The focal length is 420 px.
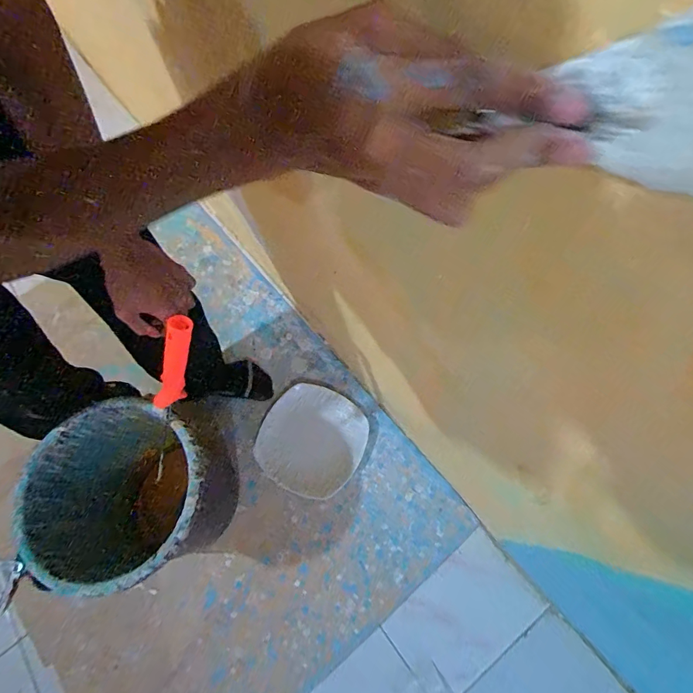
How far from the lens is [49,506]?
2.843 ft

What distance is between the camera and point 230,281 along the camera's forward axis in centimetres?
110.2

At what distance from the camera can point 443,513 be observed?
0.869 m

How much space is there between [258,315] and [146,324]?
1.765 feet

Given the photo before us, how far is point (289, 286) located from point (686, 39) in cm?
100.2

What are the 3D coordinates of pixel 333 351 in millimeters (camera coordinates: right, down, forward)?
(-32, 12, 1011)

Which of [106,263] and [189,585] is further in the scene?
[189,585]

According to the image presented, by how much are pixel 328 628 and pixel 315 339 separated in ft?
1.977

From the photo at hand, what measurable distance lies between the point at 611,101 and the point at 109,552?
805mm

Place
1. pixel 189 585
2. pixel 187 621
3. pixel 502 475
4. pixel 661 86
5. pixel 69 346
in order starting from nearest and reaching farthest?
1. pixel 661 86
2. pixel 502 475
3. pixel 187 621
4. pixel 189 585
5. pixel 69 346

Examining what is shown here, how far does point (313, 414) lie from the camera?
957 millimetres

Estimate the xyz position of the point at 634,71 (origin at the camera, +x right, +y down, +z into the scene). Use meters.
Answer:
(0.096, -0.092, 0.139)

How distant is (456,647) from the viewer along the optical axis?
81.0 cm

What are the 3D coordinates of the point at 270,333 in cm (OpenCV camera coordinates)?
(-19.1, -3.3, 104.7)

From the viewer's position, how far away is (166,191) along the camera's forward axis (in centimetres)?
27.9

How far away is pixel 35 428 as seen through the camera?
648 mm

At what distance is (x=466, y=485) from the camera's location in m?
0.752

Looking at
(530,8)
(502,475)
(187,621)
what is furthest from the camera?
(187,621)

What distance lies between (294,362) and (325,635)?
561 millimetres

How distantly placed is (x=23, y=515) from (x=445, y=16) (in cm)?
112.7

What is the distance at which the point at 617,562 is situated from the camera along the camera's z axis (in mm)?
407

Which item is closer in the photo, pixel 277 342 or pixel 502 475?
pixel 502 475

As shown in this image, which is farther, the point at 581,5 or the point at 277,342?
the point at 277,342
